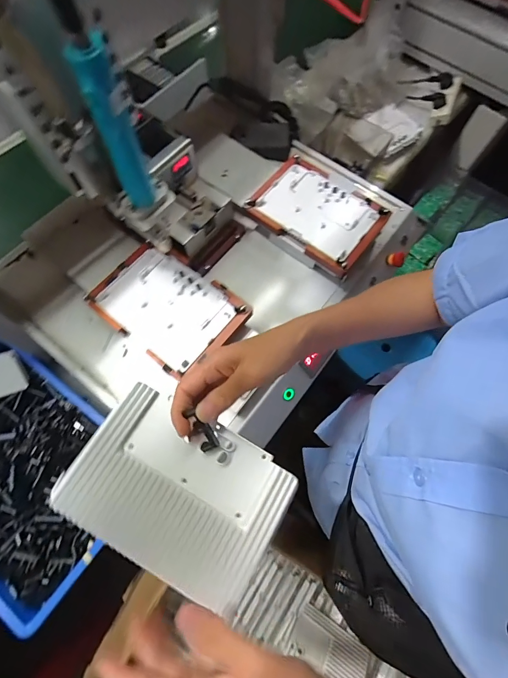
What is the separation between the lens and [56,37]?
0.834 feet

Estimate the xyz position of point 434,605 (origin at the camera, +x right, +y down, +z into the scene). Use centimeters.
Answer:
(11.8, 17.4, 22.5)

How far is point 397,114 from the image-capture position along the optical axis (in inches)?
34.22

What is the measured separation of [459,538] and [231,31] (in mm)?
793

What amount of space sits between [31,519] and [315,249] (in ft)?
2.121

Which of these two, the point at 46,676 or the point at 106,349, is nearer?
the point at 106,349

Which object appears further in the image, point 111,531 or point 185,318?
point 185,318

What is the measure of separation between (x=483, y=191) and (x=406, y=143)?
1.218ft

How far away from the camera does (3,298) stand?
59.6 cm

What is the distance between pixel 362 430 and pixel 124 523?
0.308m

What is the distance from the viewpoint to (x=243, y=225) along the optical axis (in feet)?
2.125

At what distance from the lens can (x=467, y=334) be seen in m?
0.261

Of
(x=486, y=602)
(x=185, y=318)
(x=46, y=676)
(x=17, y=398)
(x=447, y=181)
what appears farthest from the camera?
(x=447, y=181)

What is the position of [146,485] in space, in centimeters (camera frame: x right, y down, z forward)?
(-9.9, 13.4, 31.7)

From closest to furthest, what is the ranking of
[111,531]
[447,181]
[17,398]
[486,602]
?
[486,602]
[111,531]
[17,398]
[447,181]

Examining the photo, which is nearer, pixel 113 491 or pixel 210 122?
pixel 113 491

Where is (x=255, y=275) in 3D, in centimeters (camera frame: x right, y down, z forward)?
(0.3, -11.5, 60.6)

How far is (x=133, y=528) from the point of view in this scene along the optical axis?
0.307 meters

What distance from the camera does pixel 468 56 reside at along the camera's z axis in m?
0.811

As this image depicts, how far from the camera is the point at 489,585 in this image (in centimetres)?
19.6

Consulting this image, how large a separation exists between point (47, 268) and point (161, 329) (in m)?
0.275

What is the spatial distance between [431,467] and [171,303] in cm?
41.3

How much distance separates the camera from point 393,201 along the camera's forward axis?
0.662m
